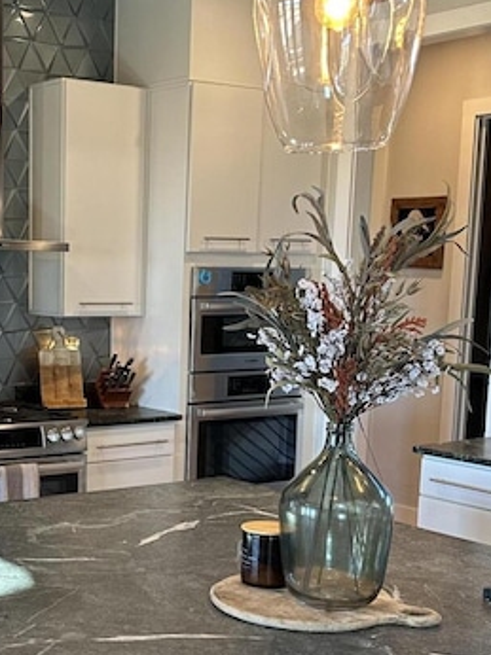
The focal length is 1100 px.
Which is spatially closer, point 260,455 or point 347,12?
point 347,12

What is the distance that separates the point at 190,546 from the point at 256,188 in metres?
2.78

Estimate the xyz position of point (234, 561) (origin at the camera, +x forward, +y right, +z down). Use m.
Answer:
(2.41, -0.02, 0.52)

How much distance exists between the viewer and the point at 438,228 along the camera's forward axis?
204 cm

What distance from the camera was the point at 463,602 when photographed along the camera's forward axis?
7.08 feet

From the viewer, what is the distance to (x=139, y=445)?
4702 mm

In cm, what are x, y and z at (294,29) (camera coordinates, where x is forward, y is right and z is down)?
(200, 8, -51)

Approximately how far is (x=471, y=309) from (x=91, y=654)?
196 inches

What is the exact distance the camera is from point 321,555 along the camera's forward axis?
2.04 m

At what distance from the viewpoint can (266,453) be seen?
5245 mm

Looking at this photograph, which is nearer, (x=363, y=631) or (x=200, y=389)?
(x=363, y=631)

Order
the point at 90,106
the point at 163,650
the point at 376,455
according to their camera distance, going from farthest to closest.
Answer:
1. the point at 376,455
2. the point at 90,106
3. the point at 163,650

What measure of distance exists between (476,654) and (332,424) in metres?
0.47

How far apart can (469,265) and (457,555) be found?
13.5 feet

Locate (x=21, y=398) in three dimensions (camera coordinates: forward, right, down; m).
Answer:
(4.95, -1.02, 0.32)

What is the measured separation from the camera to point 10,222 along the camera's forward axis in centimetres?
489

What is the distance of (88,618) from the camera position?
1.96 metres

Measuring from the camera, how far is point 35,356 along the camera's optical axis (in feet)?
16.3

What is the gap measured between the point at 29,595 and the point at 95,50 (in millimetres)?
3581

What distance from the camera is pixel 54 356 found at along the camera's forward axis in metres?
4.81

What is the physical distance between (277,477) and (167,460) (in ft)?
2.37

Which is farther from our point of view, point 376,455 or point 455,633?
point 376,455

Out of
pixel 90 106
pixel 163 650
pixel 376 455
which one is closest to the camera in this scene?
pixel 163 650
